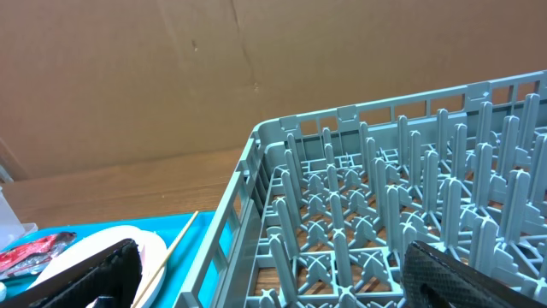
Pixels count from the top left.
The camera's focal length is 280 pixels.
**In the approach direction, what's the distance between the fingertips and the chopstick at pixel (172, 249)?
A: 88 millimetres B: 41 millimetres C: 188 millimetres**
C

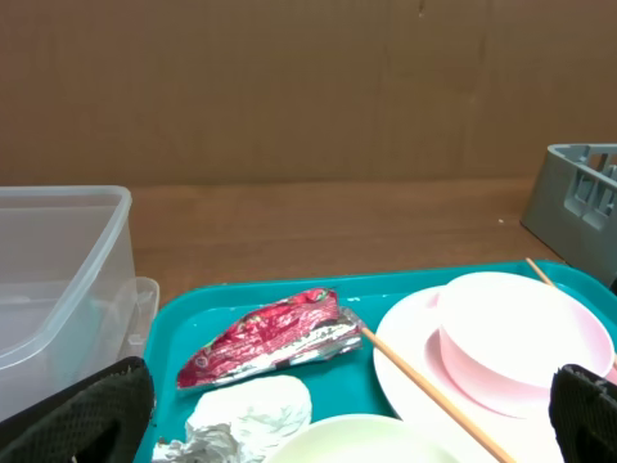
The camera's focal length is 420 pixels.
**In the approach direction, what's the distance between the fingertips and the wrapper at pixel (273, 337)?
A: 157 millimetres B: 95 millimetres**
A

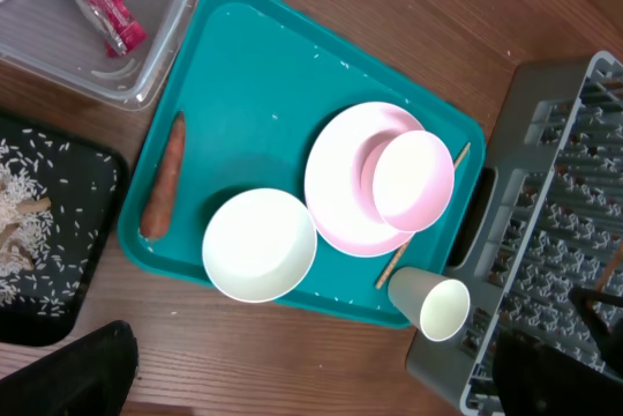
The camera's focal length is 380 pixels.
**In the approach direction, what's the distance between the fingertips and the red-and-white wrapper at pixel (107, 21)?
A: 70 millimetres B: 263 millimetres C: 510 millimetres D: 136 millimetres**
B

